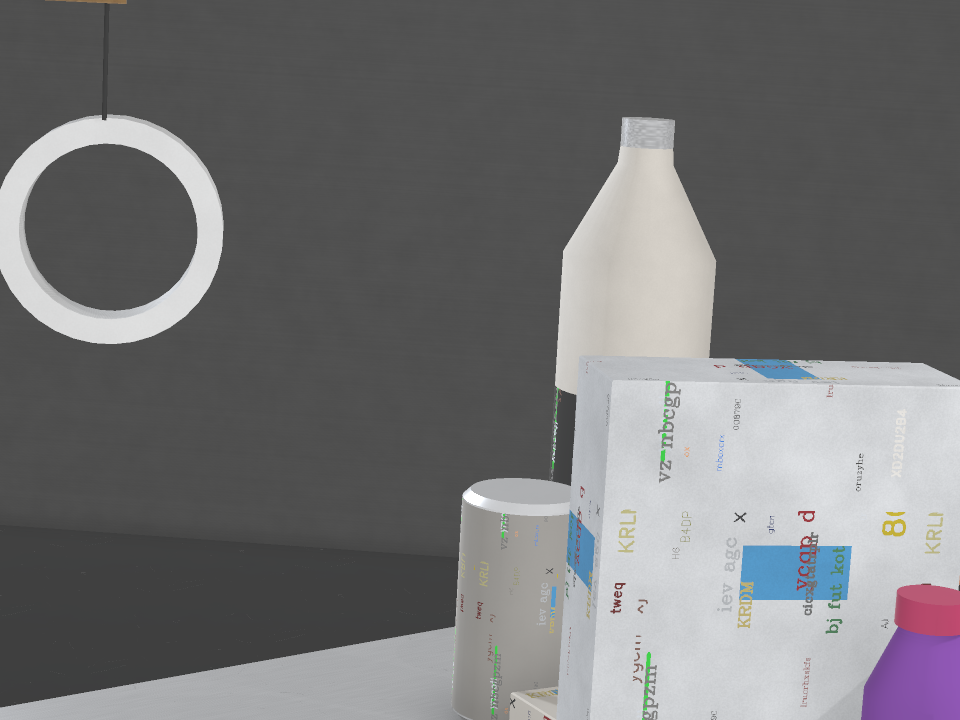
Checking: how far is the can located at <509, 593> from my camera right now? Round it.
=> around 1.06 m
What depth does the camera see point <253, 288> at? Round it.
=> around 4.10 m
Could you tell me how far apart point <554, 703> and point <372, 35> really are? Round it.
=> around 3.07 m
